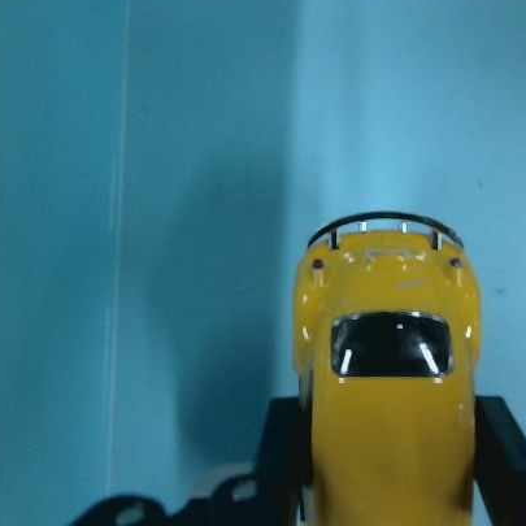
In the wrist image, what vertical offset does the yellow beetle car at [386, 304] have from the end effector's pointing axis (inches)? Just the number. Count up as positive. +1.6
